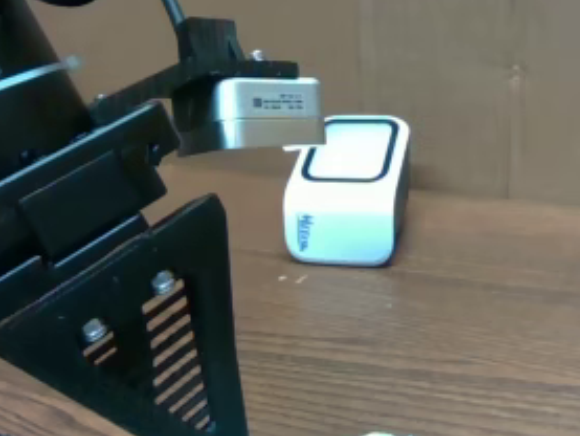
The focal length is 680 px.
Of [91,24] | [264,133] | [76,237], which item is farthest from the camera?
[91,24]

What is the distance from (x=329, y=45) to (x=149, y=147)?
1.677 feet

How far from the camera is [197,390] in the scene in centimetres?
19.4

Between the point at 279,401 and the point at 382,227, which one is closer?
the point at 279,401

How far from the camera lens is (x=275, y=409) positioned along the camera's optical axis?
0.40 metres

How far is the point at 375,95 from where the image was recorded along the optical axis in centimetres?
66.2

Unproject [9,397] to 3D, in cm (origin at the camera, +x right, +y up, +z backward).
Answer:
(-17.3, -11.2, -43.9)

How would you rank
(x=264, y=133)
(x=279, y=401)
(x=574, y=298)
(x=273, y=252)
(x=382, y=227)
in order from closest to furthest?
(x=264, y=133)
(x=279, y=401)
(x=574, y=298)
(x=382, y=227)
(x=273, y=252)

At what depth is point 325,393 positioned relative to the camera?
15.85 inches

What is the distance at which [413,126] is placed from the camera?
2.147 feet

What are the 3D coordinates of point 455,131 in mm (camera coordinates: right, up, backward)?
(158, 82, -633)

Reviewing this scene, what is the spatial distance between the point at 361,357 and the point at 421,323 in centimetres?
5.4

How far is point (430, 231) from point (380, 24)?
0.661 feet

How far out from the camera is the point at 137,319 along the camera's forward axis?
0.593 ft

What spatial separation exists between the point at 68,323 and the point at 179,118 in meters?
0.08

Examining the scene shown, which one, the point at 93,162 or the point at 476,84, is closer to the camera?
the point at 93,162

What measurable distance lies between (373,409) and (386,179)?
203 millimetres

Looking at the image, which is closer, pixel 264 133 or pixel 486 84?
pixel 264 133

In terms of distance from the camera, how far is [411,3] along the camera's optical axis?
606mm

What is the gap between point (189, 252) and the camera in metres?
0.19

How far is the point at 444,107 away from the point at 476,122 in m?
0.03

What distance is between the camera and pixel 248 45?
715mm

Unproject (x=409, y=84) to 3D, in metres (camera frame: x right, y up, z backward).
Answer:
(0.115, 0.126, -0.638)
